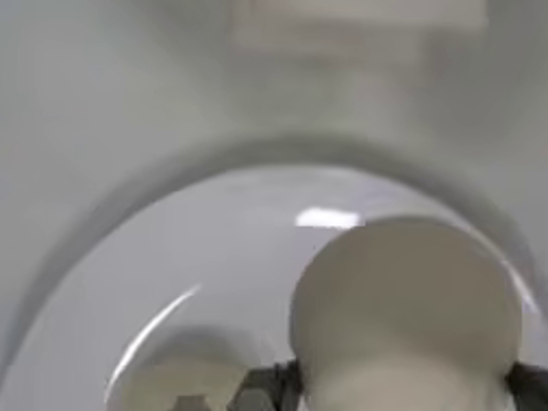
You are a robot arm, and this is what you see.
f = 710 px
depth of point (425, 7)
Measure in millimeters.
240
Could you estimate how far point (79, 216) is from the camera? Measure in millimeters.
406
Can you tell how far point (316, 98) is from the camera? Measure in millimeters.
425
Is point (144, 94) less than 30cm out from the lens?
No
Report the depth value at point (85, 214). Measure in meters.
0.407
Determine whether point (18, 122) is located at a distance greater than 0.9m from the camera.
No
